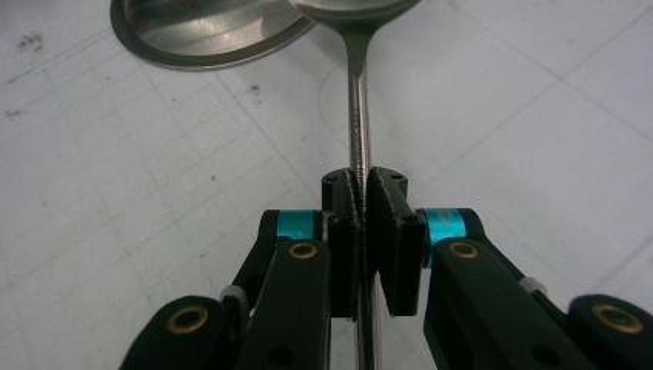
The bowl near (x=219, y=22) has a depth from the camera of 7 inches.
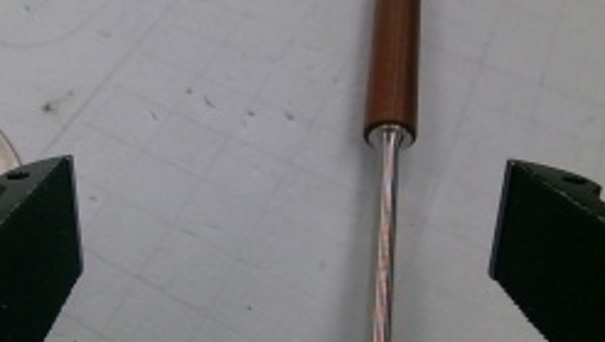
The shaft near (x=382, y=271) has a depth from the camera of 6 inches.
